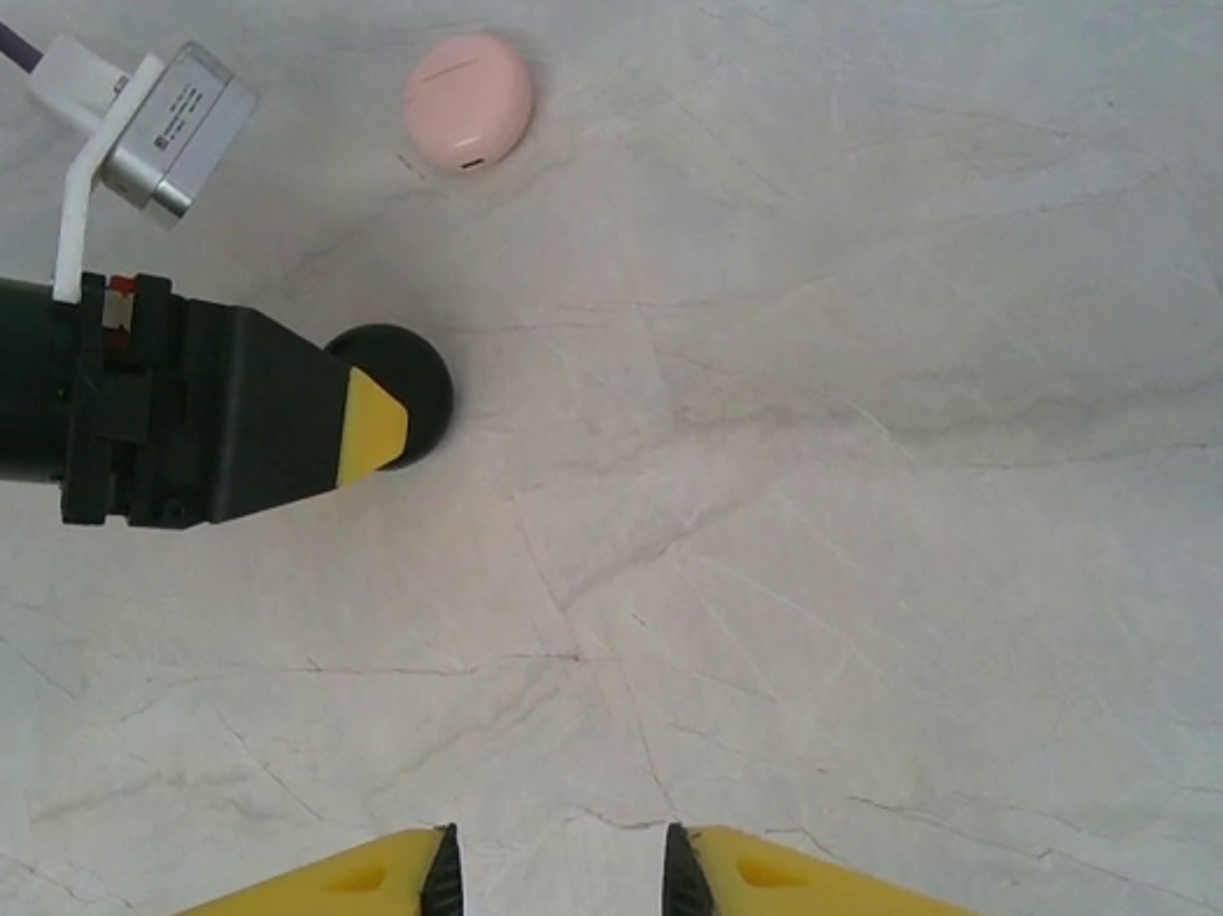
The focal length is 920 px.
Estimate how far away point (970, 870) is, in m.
0.239
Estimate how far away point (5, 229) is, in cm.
43.0
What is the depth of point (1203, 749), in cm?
22.6
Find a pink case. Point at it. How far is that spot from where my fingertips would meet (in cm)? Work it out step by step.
Where the fingertips would meet: pixel (560, 875), depth ≈ 9.3 cm
Pink case: pixel (469, 99), depth ≈ 32.1 cm
Ahead = object depth - fingertip depth = 32.1 - 9.3 = 22.8 cm
Right of the fingertips ≈ -2.8 cm
Down from the fingertips ≈ -18.7 cm
Total distance = √(ahead² + right² + down²) = √(22.8² + (-2.8)² + (-18.7)²) = 29.6 cm
